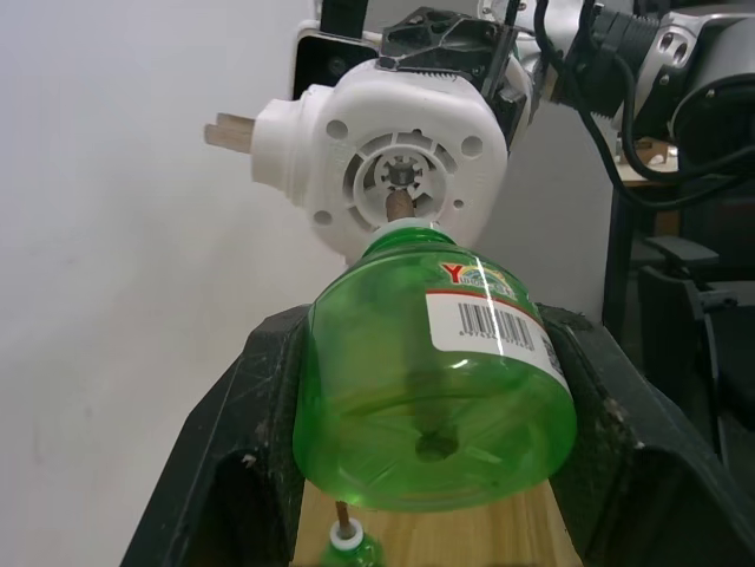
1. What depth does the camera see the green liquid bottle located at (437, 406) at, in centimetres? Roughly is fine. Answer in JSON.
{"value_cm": 6}
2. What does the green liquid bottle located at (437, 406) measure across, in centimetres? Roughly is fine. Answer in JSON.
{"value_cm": 4}
